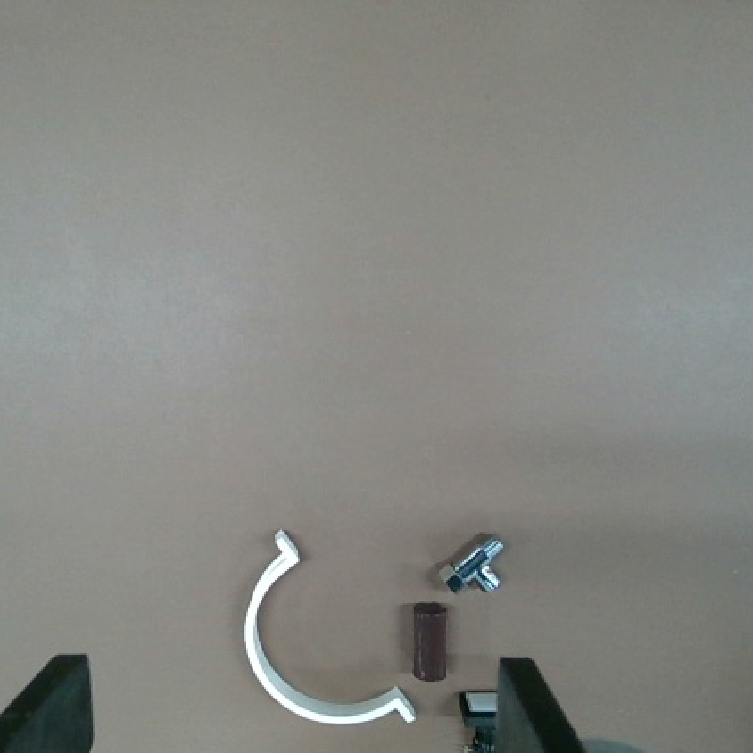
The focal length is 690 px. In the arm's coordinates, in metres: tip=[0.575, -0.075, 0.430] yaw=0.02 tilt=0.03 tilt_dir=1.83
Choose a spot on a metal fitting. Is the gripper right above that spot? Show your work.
Metal fitting: pixel (475, 566)
Where the gripper would land: (330, 478)
Offset right in the picture ≈ 0.122 m
Offset up in the picture ≈ -0.076 m
Picture right, in the arm's axes = (cos(yaw), sin(yaw)) = (cos(0.02), sin(0.02)) = (1.000, 0.020)
Picture up, in the arm's axes = (-sin(yaw), cos(yaw)) = (-0.020, 1.000)
Move = offset right · picture right + offset up · picture up = 0.122 · (1.000, 0.020) + (-0.076) · (-0.020, 1.000) = (0.124, -0.074) m
Target = tip + move = (0.575, -0.075) + (0.124, -0.074) = (0.699, -0.149) m
Length of the move = √(0.124² + (-0.074)²) = 0.144 m
Lined up (within 0.02 m)? 0.144 ≥ 0.02, so no
